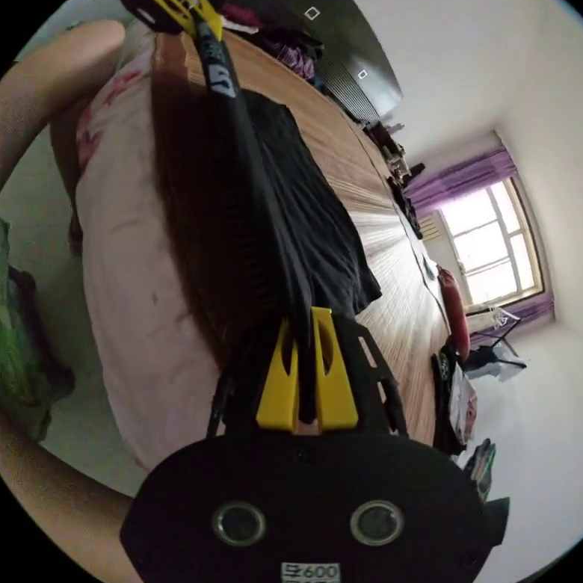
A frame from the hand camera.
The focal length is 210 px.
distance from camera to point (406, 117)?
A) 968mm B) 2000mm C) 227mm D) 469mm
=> B)
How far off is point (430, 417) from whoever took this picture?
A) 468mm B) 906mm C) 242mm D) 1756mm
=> A)
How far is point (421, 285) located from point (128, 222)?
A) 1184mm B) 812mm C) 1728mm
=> A)
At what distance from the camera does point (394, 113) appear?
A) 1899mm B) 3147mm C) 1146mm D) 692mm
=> A)
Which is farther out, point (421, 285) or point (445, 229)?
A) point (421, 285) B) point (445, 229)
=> B)
